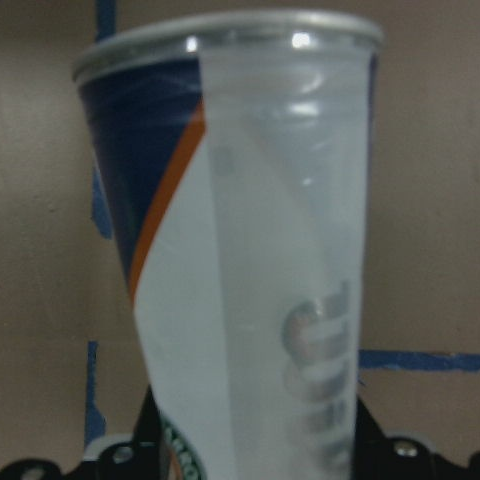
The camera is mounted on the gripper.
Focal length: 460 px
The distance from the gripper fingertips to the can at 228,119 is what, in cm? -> ~9.8 cm.
